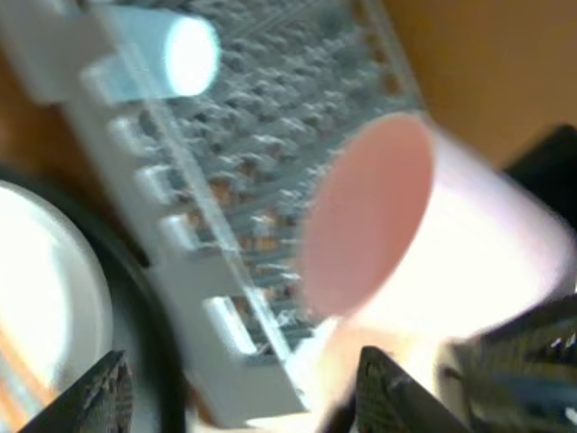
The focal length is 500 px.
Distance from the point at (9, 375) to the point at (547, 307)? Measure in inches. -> Roughly 11.7 inches in a straight line.
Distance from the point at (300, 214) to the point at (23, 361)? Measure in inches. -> Roughly 13.4 inches in a straight line.
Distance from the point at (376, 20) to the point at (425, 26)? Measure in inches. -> Roughly 2.8 inches in a straight line.
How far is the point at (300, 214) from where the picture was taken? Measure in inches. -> The depth is 22.8 inches.
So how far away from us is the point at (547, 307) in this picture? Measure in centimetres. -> Looks like 17.5 centimetres.
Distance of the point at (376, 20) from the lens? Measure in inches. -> The depth is 29.0 inches.
